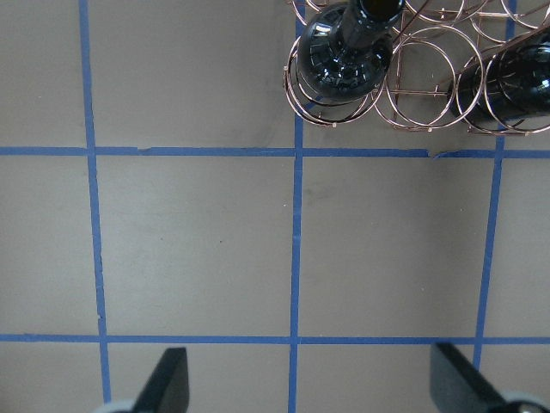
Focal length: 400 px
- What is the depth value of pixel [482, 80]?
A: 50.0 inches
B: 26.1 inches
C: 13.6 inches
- C
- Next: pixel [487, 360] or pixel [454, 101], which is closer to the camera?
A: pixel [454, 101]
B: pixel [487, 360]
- A
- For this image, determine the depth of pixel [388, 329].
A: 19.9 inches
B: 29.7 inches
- A
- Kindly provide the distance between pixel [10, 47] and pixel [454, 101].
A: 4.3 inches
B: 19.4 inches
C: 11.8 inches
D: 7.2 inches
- B
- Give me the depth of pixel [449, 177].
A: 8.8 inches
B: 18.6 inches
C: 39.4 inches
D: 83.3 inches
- B
